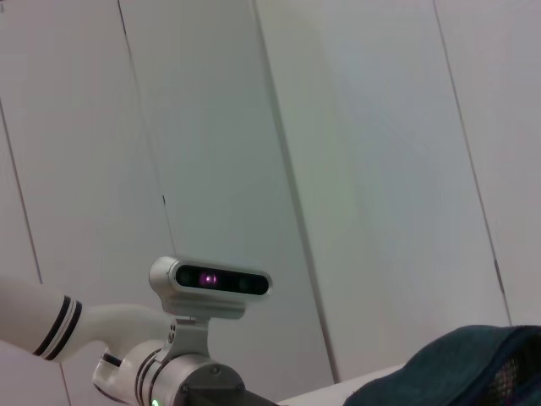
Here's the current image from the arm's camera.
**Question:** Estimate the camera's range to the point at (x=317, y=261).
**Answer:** 144.1 centimeters.

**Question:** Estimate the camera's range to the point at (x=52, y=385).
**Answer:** 140.0 centimeters.

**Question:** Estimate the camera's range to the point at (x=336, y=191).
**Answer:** 117.0 centimeters.

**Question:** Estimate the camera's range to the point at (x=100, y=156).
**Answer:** 145.4 centimeters.

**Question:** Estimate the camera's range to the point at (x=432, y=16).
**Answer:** 70.0 centimeters.

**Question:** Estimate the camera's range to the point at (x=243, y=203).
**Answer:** 148.6 centimeters.

